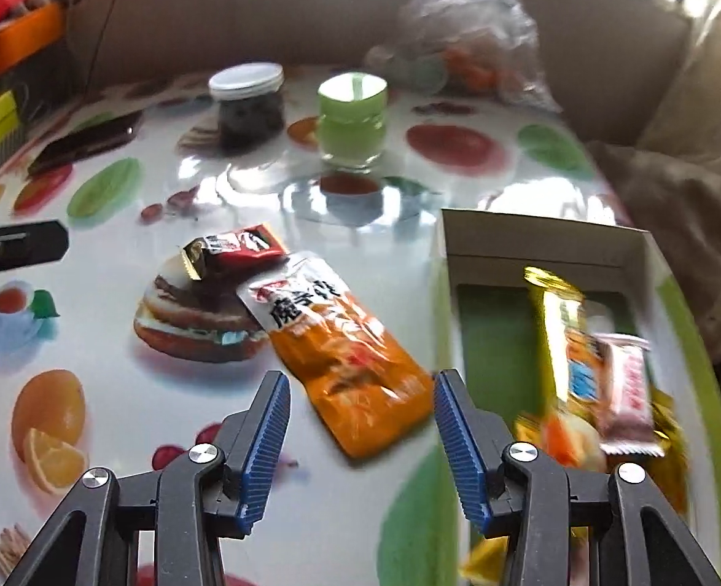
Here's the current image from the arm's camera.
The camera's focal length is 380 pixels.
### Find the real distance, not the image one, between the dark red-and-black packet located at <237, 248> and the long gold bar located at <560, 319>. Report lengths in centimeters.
Just about 17.8 centimeters.

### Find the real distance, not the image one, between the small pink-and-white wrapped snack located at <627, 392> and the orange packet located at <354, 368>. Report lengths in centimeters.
Just about 12.9 centimeters.

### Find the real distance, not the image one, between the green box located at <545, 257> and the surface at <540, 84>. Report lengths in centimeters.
Just about 26.7 centimeters.

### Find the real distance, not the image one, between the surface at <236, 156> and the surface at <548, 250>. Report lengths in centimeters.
Just about 26.1 centimeters.

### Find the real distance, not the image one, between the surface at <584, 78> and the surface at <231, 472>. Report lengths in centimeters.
Just about 65.5 centimeters.

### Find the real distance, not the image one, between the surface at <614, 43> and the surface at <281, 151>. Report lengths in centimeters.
Just about 54.2 centimeters.

